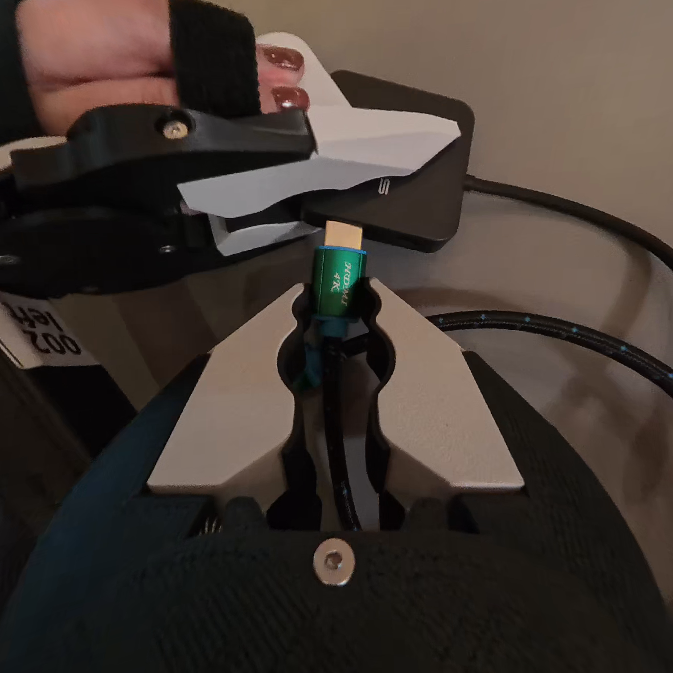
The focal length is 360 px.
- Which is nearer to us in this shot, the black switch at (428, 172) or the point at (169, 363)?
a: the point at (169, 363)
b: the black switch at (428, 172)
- b: the black switch at (428, 172)
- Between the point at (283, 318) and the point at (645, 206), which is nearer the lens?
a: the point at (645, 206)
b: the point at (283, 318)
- b: the point at (283, 318)
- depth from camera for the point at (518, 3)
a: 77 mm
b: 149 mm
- b: 149 mm
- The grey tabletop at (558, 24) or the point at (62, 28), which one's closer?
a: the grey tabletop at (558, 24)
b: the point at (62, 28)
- b: the point at (62, 28)
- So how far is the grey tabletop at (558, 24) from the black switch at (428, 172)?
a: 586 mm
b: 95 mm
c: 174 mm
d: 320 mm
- b: 95 mm
